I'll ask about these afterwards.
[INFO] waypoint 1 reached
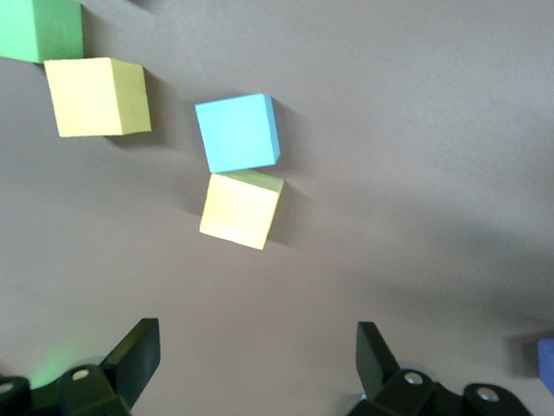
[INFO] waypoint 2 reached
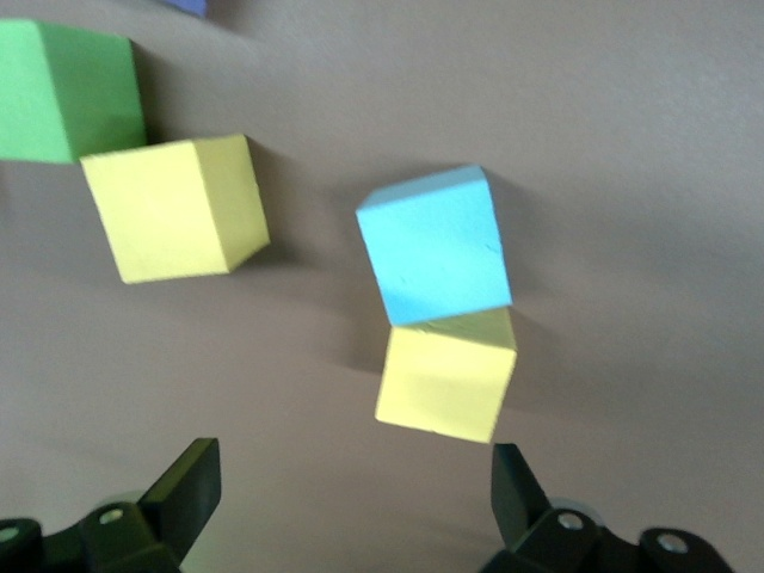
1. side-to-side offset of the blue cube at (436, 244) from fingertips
right: 3.3 centimetres
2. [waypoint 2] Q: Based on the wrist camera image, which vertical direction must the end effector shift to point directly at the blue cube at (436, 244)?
up
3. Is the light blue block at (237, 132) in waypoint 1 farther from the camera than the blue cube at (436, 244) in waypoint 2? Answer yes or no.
yes
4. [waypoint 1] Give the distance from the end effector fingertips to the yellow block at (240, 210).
16.0 centimetres
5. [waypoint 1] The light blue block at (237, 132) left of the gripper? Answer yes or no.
yes
